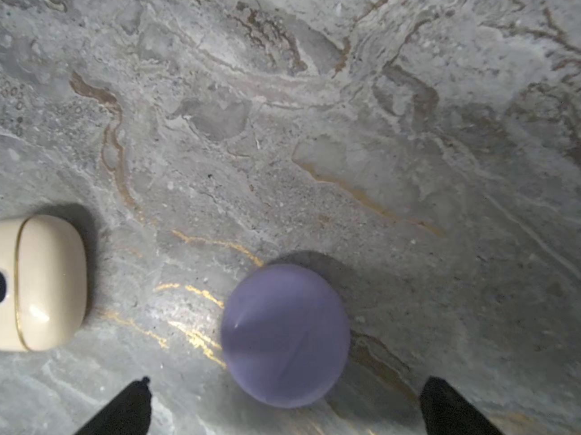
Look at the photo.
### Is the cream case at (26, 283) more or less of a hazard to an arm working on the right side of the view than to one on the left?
less

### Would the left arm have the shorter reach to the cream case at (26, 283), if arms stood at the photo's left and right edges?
yes

